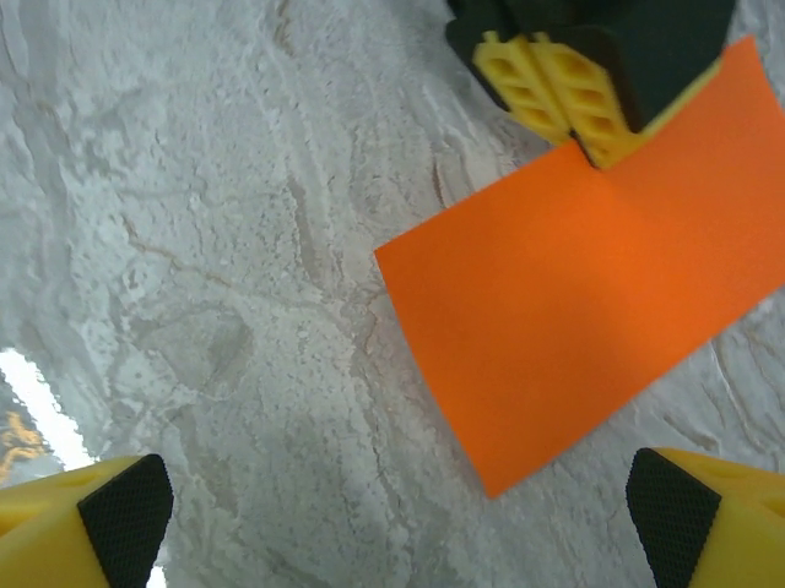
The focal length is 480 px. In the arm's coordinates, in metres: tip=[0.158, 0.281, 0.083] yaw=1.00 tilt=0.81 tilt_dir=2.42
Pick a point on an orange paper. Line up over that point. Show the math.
Orange paper: at (559, 288)
Where the gripper would land: (367, 474)
Error right in the picture: about 0.068 m
Error up in the picture: about 0.060 m
Picture right, in the arm's axes = (cos(yaw), sin(yaw)) = (cos(1.00), sin(1.00)) = (0.540, 0.841)
Picture up, in the arm's axes = (-sin(yaw), cos(yaw)) = (-0.841, 0.540)
Move = error right * picture right + error up * picture up = 0.068 * (0.540, 0.841) + 0.060 * (-0.841, 0.540) = (-0.014, 0.090) m
Goal = tip + move = (0.158, 0.281) + (-0.014, 0.090) = (0.144, 0.371) m
Distance to move = sqrt((-0.014)^2 + 0.090^2) = 0.091 m
Lined up before moving (within 0.02 m)? 0.091 >= 0.02, so no
